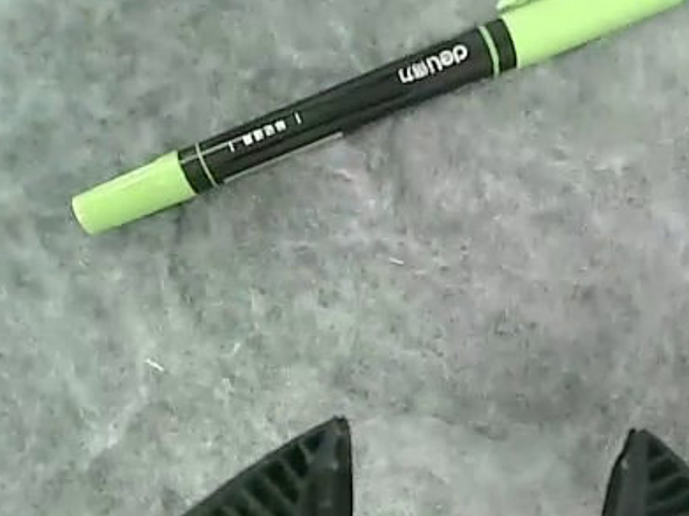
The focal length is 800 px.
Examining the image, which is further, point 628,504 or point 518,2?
point 518,2

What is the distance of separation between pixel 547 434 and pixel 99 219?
0.363ft

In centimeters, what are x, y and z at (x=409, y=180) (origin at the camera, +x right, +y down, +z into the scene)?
(1.5, -1.8, 18.3)

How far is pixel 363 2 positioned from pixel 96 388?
0.352 feet

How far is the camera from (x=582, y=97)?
181 millimetres

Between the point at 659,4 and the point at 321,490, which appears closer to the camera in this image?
the point at 321,490

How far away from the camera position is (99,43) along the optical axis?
19.1 cm

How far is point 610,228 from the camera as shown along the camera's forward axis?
0.18 m

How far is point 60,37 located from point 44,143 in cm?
2.4

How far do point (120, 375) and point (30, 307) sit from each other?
2.6 cm

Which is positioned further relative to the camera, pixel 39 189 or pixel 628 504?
pixel 39 189

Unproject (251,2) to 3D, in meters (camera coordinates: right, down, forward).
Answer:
(-0.021, -0.058, 0.189)

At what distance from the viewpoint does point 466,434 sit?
0.18m

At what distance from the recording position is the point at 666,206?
0.584 ft

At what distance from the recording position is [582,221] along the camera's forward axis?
179mm

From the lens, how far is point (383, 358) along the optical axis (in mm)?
181

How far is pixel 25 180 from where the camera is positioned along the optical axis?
0.626ft

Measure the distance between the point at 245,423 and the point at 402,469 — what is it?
0.123 feet

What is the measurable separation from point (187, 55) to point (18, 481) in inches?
4.15

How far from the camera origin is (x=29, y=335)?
189mm

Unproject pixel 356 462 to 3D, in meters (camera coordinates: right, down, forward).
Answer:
(0.003, 0.047, 0.180)
